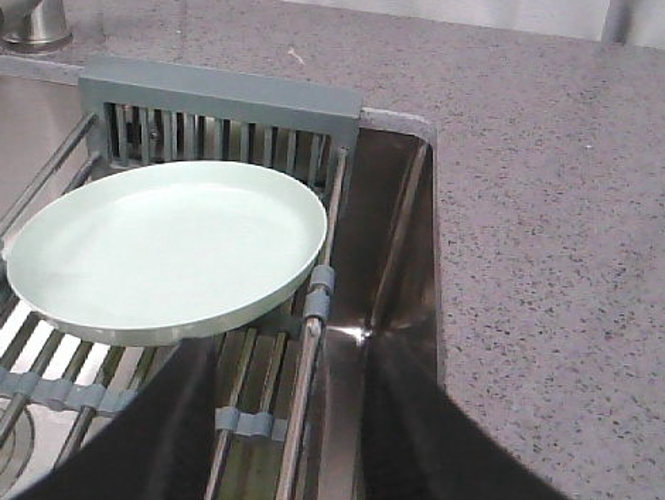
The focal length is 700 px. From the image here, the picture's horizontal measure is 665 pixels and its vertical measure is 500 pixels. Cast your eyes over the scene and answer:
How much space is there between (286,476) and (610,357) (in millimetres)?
151

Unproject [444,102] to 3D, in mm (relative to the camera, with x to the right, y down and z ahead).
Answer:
(79, -104, 494)

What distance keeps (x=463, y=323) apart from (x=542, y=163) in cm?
16.2

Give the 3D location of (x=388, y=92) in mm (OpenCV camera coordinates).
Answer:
(40, -112, 497)

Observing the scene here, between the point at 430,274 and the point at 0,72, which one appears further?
the point at 0,72

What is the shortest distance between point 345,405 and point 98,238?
21.6cm

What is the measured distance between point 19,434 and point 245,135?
259 millimetres

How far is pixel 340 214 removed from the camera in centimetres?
44.3

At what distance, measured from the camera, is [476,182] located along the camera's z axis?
41.9 cm

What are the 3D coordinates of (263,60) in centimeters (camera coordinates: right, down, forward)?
(-5.2, -14.3, 51.8)

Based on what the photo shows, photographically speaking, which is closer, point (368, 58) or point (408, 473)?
point (408, 473)

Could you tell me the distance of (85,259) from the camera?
0.416 metres

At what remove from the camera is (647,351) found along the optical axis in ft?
1.054

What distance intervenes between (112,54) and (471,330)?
0.336 metres

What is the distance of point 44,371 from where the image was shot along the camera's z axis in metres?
0.373

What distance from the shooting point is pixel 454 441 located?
8.7 centimetres

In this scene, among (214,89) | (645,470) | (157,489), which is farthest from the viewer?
(214,89)

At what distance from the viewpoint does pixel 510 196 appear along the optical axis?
0.410 metres

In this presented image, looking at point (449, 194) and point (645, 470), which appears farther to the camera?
point (449, 194)

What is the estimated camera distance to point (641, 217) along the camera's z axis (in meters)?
0.406

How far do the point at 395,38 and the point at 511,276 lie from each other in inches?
11.30

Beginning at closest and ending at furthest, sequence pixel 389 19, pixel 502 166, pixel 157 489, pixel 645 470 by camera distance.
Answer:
pixel 157 489 < pixel 645 470 < pixel 502 166 < pixel 389 19

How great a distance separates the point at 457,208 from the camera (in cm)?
39.6
